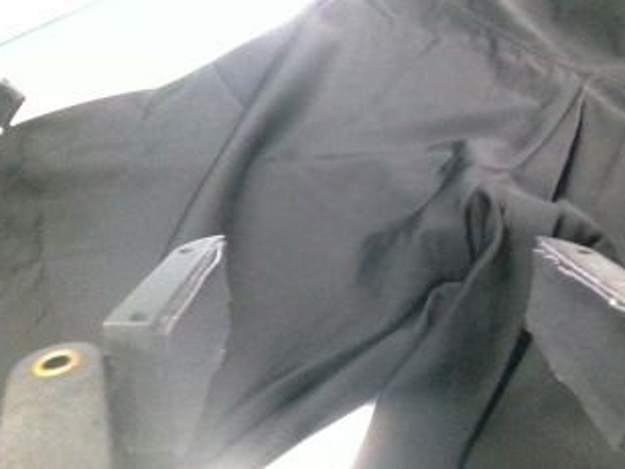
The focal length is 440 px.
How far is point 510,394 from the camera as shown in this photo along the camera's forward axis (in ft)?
0.445

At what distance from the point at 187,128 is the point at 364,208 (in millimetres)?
103

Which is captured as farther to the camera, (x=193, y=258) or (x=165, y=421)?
(x=193, y=258)

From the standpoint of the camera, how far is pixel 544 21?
0.254m

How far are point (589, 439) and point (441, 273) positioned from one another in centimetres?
6.8

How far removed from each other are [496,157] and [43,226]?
0.660 feet

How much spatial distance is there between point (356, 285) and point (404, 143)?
0.079m

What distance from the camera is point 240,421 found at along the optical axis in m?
0.140

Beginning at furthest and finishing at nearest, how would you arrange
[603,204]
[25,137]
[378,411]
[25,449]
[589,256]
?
[25,137] > [603,204] > [378,411] > [589,256] > [25,449]

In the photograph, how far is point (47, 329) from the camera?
0.167 metres

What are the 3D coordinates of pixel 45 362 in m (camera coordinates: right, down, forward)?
(-0.038, 0.018, 0.065)

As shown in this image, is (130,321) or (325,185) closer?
(130,321)

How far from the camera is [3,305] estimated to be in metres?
0.175

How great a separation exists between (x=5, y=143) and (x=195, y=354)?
0.215 meters

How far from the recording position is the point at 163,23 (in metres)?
0.289

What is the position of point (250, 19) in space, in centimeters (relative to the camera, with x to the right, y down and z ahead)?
(-3.9, -13.7, 28.3)

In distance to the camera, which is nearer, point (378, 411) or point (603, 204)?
point (378, 411)

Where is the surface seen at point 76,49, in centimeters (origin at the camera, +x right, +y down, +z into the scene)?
(-14.5, -11.4, 27.9)

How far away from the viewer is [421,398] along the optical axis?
0.138 metres

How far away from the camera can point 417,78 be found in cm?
23.3

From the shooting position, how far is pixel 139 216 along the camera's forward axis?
19.5cm

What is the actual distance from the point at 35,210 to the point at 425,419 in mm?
185

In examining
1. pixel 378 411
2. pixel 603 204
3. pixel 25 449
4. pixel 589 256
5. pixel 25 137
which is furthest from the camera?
pixel 25 137
